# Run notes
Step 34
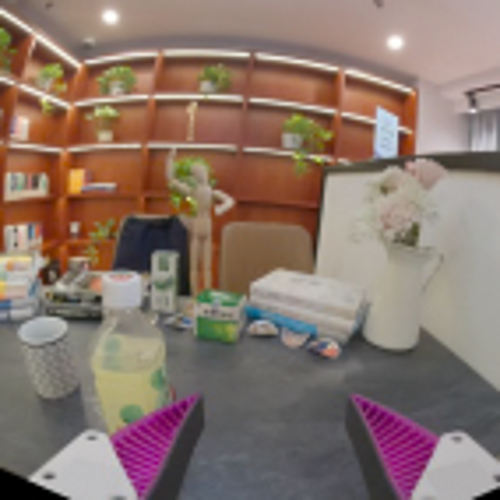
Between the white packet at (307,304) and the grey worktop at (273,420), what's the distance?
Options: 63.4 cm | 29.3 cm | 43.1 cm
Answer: 29.3 cm
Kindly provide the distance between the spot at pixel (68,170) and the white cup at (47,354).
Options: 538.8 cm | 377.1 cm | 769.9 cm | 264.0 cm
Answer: 264.0 cm
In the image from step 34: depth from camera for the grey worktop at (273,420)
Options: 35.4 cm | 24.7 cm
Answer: 35.4 cm
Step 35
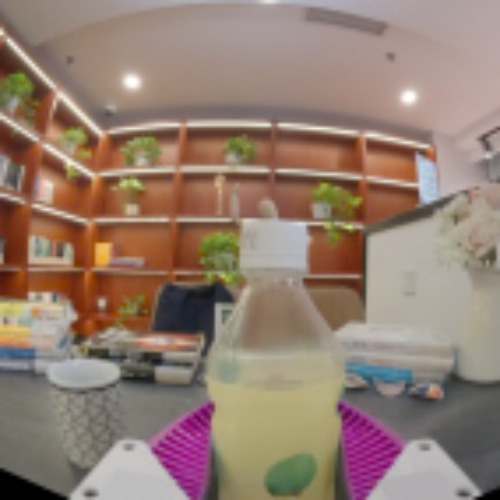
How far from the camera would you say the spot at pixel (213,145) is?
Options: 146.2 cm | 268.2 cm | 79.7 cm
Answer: 268.2 cm
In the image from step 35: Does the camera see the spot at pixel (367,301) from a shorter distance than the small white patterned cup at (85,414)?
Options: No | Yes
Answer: No
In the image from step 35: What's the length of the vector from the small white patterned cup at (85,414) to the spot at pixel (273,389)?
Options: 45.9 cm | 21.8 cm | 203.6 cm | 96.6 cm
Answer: 21.8 cm
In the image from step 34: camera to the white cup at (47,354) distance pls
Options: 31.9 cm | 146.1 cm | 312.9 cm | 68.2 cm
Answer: 31.9 cm
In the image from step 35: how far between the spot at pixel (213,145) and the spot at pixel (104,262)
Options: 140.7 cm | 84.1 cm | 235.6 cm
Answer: 140.7 cm
